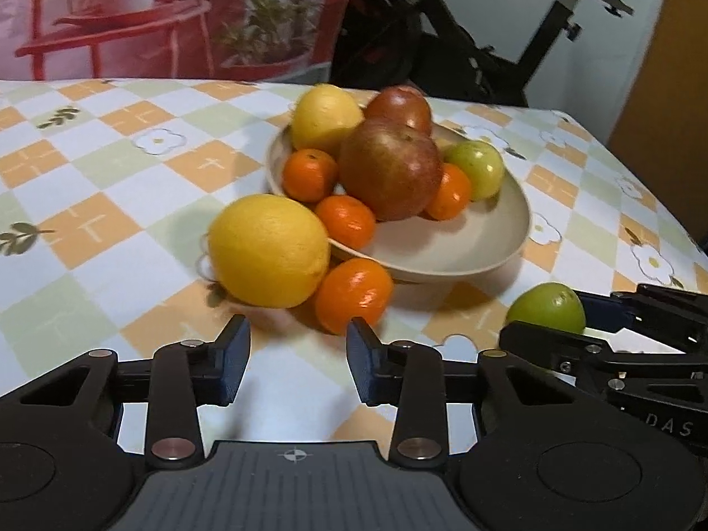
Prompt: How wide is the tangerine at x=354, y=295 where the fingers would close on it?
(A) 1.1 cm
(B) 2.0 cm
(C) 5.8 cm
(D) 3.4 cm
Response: D

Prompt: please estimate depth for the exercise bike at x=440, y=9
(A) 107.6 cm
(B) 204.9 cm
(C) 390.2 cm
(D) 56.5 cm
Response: A

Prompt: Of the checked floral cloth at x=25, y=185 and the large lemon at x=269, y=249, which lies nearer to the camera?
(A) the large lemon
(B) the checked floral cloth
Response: A

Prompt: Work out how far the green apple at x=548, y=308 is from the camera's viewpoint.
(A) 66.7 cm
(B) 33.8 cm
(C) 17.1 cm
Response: C

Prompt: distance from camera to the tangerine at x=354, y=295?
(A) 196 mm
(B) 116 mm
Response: A

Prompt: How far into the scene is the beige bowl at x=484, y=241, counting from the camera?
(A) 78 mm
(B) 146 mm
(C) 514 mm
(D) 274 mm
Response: D

